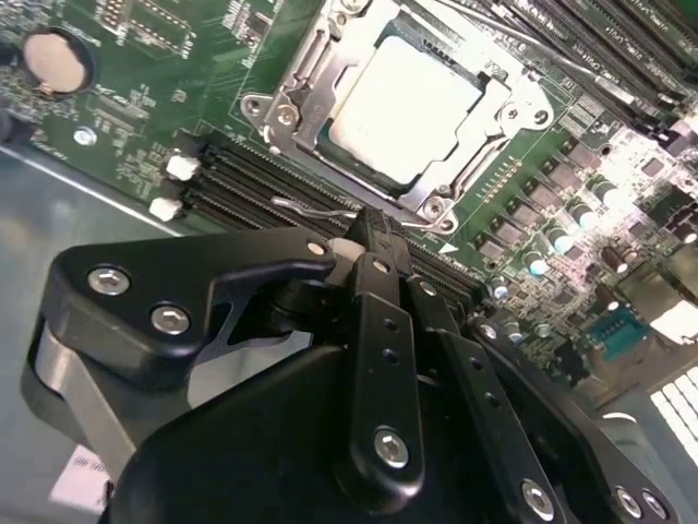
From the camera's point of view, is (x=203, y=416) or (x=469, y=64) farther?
(x=469, y=64)

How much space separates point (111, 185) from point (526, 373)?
174mm

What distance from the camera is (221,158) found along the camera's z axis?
0.169 m

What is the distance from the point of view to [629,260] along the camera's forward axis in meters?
0.195

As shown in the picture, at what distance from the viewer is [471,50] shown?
0.489ft

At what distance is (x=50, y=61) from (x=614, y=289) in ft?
0.835

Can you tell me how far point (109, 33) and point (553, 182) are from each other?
0.176 m

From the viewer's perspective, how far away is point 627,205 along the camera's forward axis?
18.3 cm

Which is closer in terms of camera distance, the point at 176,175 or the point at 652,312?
the point at 176,175

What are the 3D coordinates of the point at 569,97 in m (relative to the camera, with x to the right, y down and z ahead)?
(0.083, -0.060, 0.159)

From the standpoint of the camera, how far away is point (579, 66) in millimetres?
152

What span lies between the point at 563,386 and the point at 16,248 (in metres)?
0.275

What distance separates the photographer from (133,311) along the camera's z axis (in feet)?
0.223

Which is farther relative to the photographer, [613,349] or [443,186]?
[613,349]

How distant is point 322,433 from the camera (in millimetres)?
67

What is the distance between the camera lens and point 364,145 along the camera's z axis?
163 mm

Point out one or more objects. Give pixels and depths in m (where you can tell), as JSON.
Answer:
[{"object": "cpu cover", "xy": [300, 104], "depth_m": 0.158}, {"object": "thin wire locking lever", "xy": [311, 213]}]

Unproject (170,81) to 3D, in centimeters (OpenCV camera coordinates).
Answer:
(-6.5, -6.6, 15.9)
